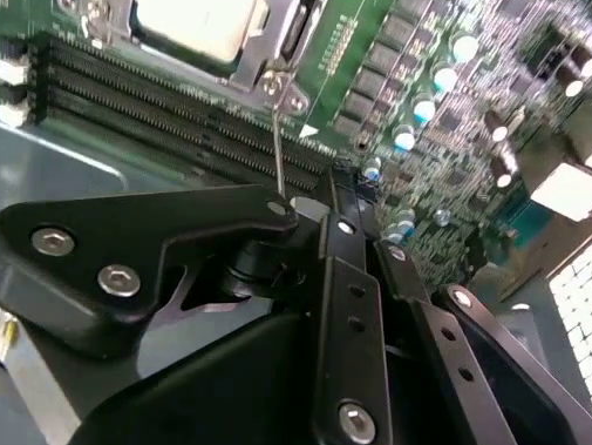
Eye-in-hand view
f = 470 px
In the real scene, pixel <553, 220> and the cover plate near <281, 17> are separated by 13.4 cm, point to point.
The cover plate near <281, 17> lies at roughly 16.3 cm from the camera.
The actual distance between pixel <270, 109> and pixel <162, 169> is close to 6.2 cm.
From where the picture was taken, pixel <535, 130> is about 18.1 cm away.
The distance from the camera to pixel <29, 282> is 6.6 cm.
The distance from the camera to pixel <162, 169> minus the distance to pixel <367, 179> comes out to 5.7 cm.
The image puts pixel <468, 126> at a depth of 18.5 cm.
